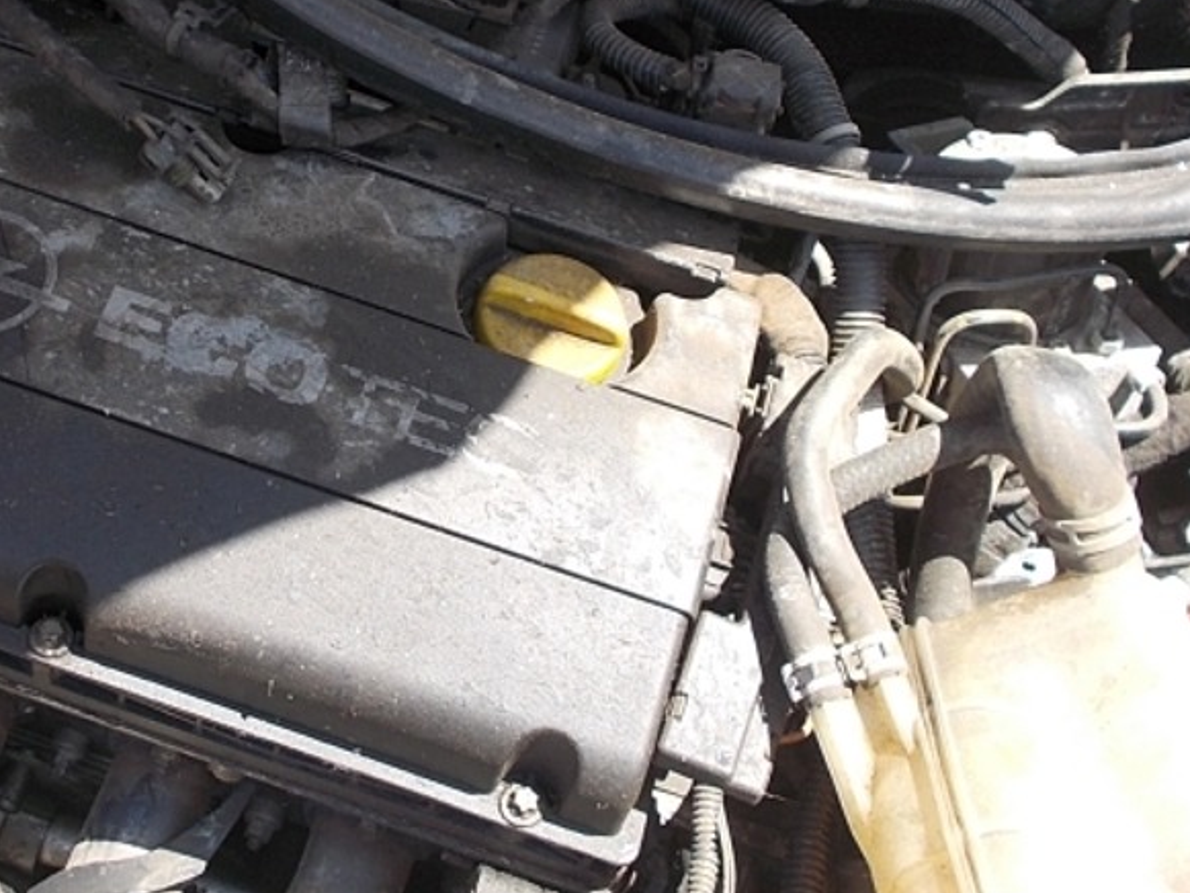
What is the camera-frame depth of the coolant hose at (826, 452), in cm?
72.5
